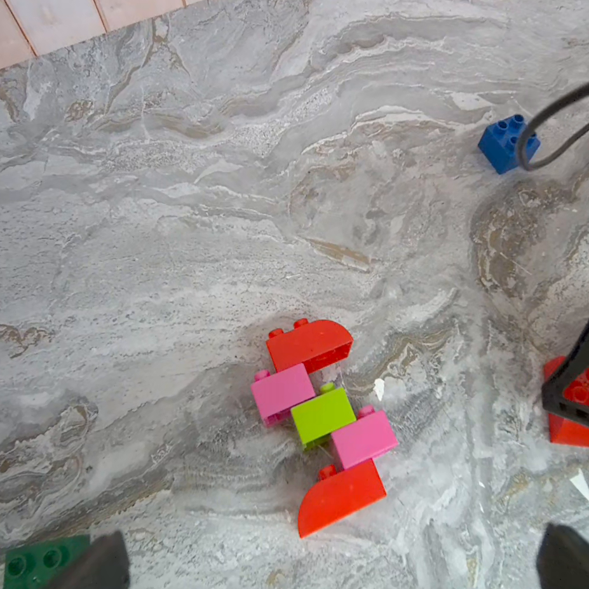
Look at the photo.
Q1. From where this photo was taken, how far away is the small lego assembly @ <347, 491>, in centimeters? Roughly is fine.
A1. 22 cm.

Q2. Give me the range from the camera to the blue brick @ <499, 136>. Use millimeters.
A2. 332 mm.

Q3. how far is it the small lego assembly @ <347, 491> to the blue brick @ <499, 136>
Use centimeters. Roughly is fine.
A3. 27 cm.

